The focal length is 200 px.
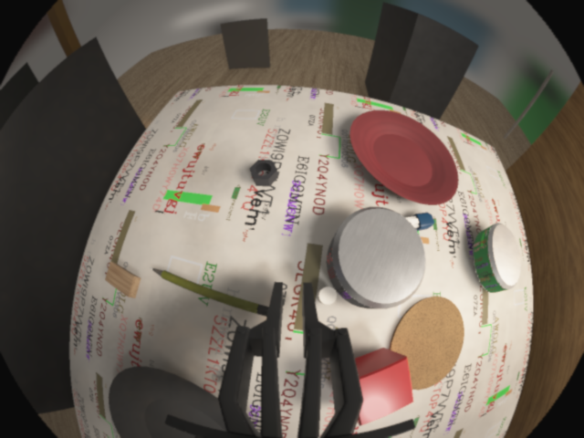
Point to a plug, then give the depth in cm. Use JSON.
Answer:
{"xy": [422, 221], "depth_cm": 17.4}

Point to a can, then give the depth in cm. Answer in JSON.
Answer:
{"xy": [376, 259], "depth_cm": 13.8}

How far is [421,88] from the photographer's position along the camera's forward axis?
833mm

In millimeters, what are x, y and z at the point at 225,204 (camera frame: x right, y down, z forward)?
(-68, -15, 197)

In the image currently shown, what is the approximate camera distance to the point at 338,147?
230mm

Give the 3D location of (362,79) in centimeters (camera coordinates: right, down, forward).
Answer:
(74.6, -146.7, 165.3)

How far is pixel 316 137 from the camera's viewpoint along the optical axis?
237 mm

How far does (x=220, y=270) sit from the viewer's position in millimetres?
169

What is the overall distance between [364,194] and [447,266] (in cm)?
12.6

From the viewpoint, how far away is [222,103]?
0.275 m

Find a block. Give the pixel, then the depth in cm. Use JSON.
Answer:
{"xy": [122, 279], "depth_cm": 14.9}

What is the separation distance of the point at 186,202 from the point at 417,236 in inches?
9.11

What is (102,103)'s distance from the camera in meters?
0.250

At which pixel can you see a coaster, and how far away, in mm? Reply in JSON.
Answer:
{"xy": [429, 339], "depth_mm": 134}

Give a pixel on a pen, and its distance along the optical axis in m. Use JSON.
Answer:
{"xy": [213, 293], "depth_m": 0.153}

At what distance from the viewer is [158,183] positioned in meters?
0.210

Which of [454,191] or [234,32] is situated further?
[234,32]

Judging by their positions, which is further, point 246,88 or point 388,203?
point 246,88

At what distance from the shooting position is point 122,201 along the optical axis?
0.661ft

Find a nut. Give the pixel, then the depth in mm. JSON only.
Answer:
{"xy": [261, 168], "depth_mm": 209}

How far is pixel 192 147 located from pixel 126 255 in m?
0.163

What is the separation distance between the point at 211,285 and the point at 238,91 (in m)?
0.309

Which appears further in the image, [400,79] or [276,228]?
[400,79]
